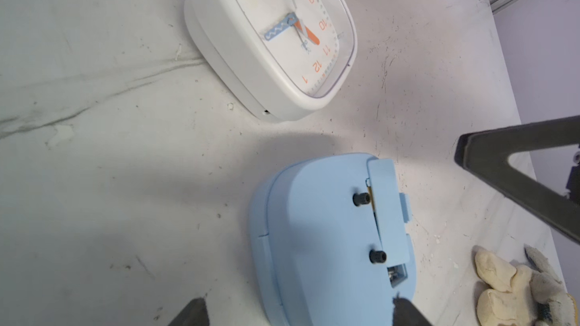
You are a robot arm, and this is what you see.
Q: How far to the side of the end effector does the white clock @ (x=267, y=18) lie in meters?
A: 0.019 meters to the left
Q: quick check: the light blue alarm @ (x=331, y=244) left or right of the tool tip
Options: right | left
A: right
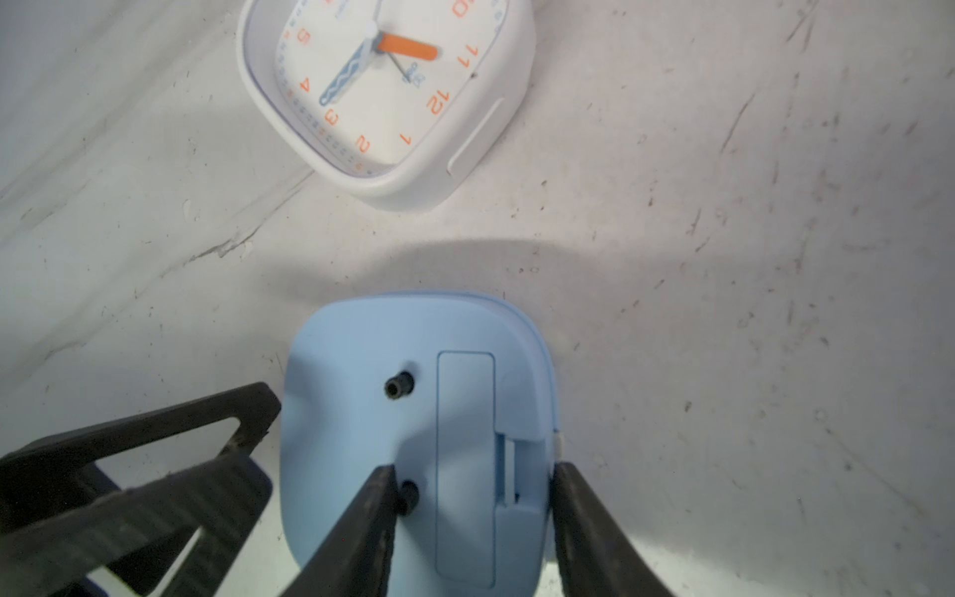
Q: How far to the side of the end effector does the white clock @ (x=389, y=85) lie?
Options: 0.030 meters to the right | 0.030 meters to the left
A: 0.030 meters to the left
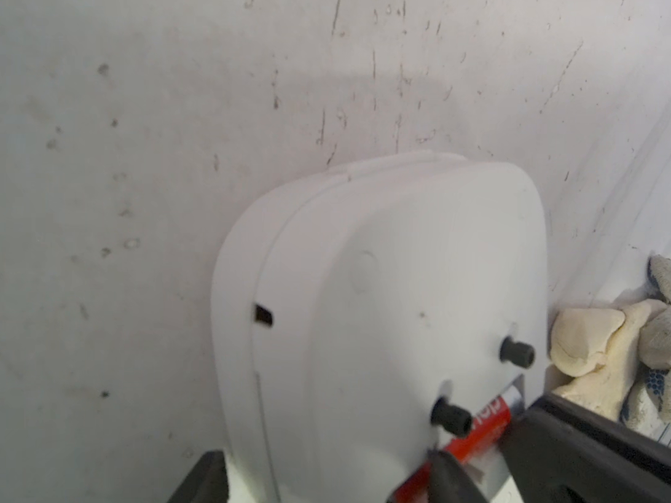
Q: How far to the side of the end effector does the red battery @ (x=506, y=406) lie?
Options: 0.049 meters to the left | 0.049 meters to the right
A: 0.049 meters to the right
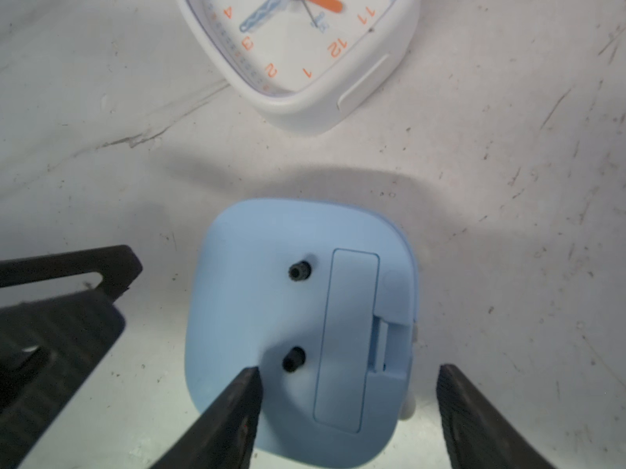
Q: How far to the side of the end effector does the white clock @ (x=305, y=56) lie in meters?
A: 0.019 meters to the left
